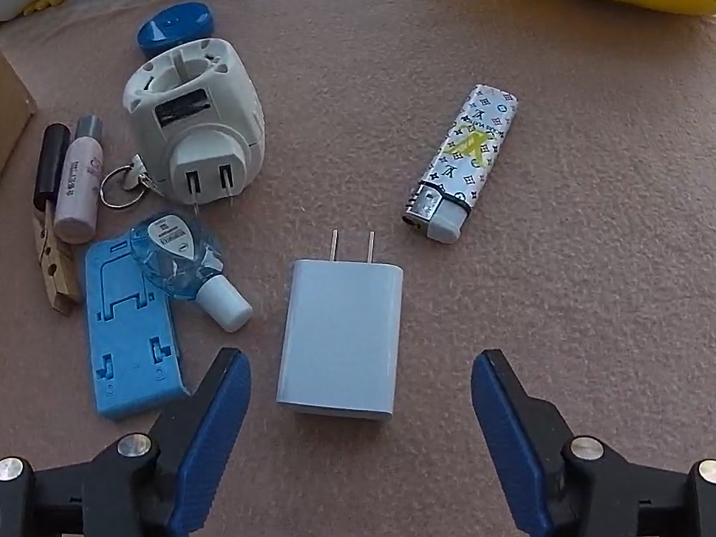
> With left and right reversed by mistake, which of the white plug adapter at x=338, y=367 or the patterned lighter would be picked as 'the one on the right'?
the white plug adapter
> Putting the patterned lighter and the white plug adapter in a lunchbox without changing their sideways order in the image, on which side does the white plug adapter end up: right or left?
left
